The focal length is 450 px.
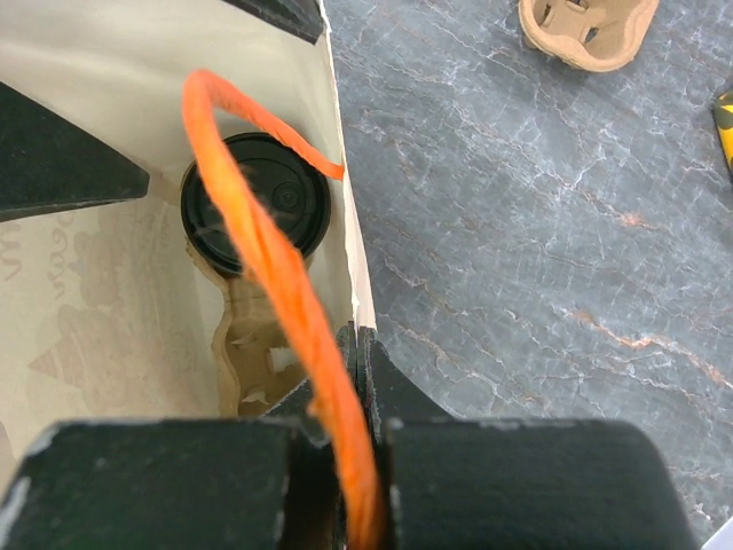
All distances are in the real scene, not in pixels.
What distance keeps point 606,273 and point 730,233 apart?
0.127 m

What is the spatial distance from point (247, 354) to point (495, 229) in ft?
0.780

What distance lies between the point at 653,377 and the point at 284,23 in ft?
1.445

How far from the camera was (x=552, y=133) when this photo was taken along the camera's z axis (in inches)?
15.85

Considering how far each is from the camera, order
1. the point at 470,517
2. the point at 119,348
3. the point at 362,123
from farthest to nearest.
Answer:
the point at 362,123 > the point at 119,348 > the point at 470,517

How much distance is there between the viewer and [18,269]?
0.194 metres

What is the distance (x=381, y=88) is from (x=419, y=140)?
0.056m

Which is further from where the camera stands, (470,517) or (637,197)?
(637,197)

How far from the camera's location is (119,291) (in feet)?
0.890

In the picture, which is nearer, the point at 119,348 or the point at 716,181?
the point at 119,348

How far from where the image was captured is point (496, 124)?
0.399m

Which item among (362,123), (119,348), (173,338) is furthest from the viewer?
(362,123)

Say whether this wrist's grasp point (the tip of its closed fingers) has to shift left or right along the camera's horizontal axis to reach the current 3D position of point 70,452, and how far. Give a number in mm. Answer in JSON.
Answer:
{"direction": "left", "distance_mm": 19}

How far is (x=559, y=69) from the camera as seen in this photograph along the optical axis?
403 millimetres

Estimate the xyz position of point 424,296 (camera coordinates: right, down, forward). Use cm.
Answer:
(5.3, 1.8, 39.4)

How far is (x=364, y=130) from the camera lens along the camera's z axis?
15.42 inches

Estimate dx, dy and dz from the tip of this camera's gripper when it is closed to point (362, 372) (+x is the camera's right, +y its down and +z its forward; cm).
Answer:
(0.2, 0.2, -4.4)

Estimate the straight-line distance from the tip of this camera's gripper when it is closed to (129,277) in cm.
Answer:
20.2

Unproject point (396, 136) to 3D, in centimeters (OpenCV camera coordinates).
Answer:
(2.9, -12.2, 39.3)

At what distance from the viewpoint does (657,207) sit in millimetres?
409

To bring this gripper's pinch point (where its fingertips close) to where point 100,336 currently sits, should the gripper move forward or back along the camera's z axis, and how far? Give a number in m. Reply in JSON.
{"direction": "forward", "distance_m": 0.096}

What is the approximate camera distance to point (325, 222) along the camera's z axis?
0.275 metres

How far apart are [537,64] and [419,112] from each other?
118 mm

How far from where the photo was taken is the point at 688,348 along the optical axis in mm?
410

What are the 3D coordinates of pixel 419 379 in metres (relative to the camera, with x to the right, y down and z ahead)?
(0.049, 0.091, 0.394)

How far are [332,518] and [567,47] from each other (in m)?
0.402

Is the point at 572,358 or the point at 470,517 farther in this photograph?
the point at 572,358
